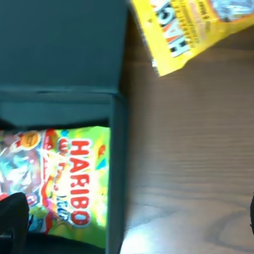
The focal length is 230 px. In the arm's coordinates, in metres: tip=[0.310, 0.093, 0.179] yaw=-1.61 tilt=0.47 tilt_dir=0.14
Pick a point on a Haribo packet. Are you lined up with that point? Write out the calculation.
Haribo packet: at (40, 177)
Where the gripper would land: (151, 159)
Offset right in the picture ≈ -0.132 m
Offset up in the picture ≈ -0.021 m
Picture right, in the arm's axes = (cos(yaw), sin(yaw)) = (cos(-1.61), sin(-1.61)) = (-0.039, -0.999)
Picture up, in the arm's axes = (-sin(yaw), cos(yaw)) = (0.999, -0.039)
Move = offset right × picture right + offset up × picture up = -0.132 × (-0.039, -0.999) + (-0.021) × (0.999, -0.039) = (-0.016, 0.133) m
Target = tip + move = (0.310, 0.093) + (-0.016, 0.133) = (0.294, 0.226) m
Distance to move = √((-0.016)² + 0.133²) = 0.134 m
Lined up (within 0.02 m)? 0.134 ≥ 0.02, so no
